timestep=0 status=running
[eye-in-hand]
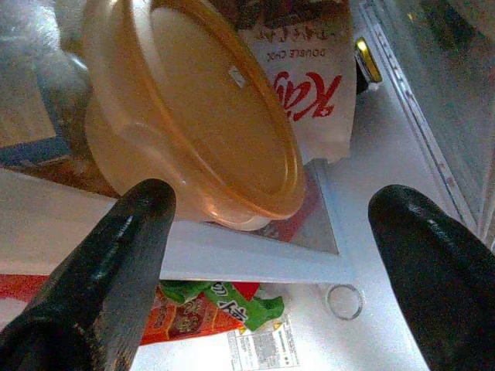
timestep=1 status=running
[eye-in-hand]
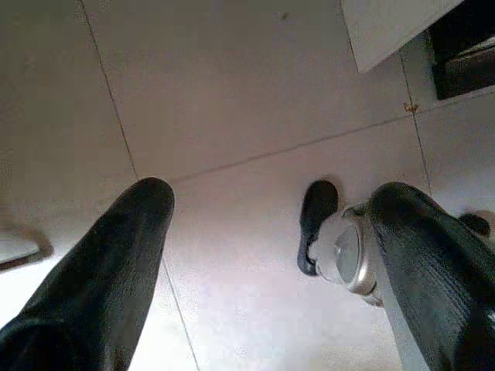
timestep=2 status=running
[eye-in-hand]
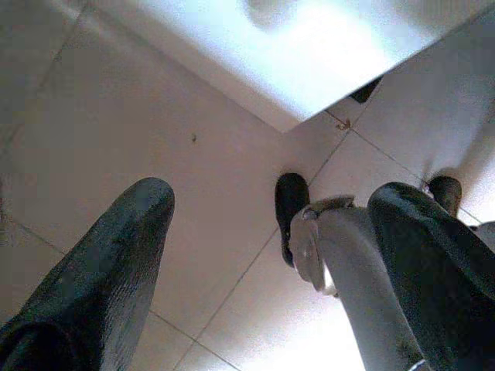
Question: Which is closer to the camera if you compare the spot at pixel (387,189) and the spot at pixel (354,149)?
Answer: The spot at pixel (387,189)

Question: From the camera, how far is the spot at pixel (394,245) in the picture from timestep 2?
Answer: Approx. 9 centimeters

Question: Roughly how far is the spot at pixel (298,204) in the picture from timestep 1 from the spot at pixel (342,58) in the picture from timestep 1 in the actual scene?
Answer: Approx. 28 centimeters

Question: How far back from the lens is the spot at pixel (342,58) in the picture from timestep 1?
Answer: Approx. 58 centimeters

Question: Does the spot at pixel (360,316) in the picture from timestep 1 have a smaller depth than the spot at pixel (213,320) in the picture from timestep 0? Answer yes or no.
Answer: No

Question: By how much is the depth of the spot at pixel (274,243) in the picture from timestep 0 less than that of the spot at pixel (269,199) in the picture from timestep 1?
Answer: 35 centimeters

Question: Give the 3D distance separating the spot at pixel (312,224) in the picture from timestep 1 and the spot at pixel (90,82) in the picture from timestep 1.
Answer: Approx. 50 centimeters

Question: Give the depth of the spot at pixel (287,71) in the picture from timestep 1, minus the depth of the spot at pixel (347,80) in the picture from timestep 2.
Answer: 37 centimeters

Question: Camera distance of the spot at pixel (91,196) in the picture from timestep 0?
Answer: Approx. 13 centimeters

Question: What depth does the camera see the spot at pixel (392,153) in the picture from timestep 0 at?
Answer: Approx. 41 centimeters

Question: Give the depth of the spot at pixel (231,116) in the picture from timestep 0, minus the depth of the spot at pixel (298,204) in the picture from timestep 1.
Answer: -44 centimeters

